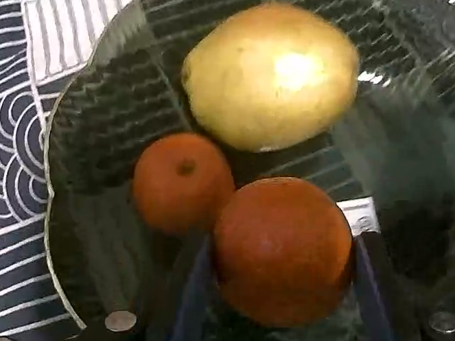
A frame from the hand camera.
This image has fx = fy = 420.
<question>Using screen coordinates where y increases downward, is the dy needed to move a cursor from the yellow pear to the small mandarin at (183,182) negative or positive?
[A] negative [B] positive</question>
<answer>B</answer>
<question>Looking at the front of a transparency of this image, is the yellow pear on the left or right of the small mandarin at (183,182)?
[A] left [B] right</question>
<answer>B</answer>
<question>If the small mandarin at (183,182) is tapped gently on its left side as the camera sees it, so it shifts a bit, are the yellow pear and the small mandarin at (183,182) further apart or closer together afterwards?
[A] closer together [B] further apart</question>
<answer>A</answer>
<question>Which is safer from a crop that removes the top part of the photo, the small mandarin at (183,182) or the yellow pear?
[A] the yellow pear [B] the small mandarin</question>
<answer>B</answer>
